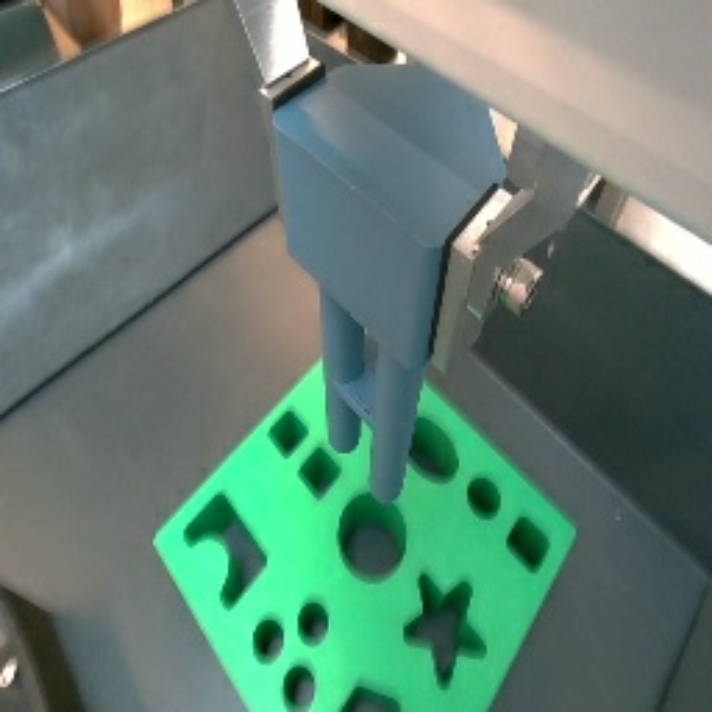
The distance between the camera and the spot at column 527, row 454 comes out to 16.4 inches.
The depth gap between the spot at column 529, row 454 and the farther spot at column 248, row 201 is 6.1 inches.
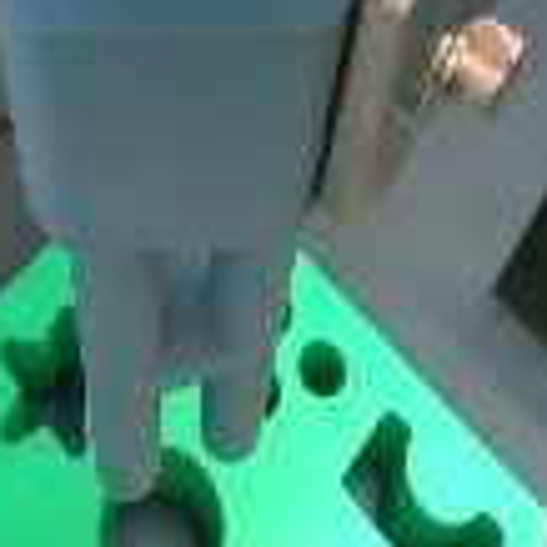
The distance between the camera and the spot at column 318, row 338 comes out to 15.0 inches.
